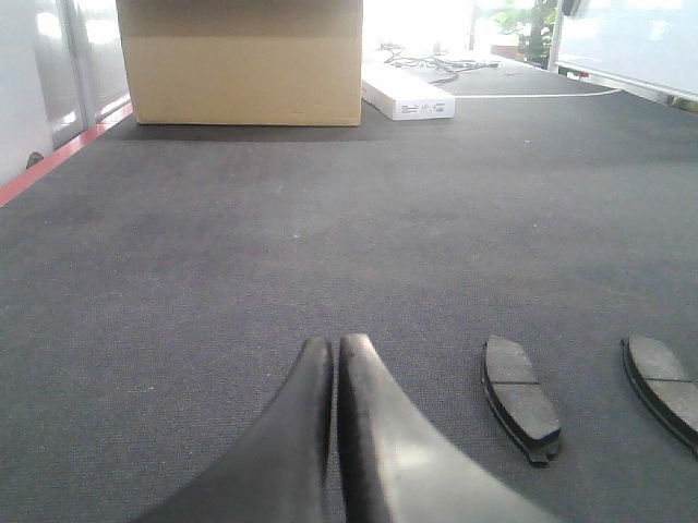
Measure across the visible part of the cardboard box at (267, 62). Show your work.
True span ≈ 45.1 cm
Edge pixels: (125, 62), (360, 62)
Span in the image = 360 - 125 = 235 px
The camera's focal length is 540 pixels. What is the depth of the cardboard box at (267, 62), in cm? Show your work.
Distance from the camera = focal length · true span / span in the image = 540 · 45.1 / 235 = 103.6 cm
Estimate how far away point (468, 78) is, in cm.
174.5
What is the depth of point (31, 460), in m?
0.318
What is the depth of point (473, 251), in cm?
57.1
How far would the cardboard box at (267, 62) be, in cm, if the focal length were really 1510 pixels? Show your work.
Distance from the camera = focal length · true span / span in the image = 1510 · 45.1 / 235 = 289.8 cm
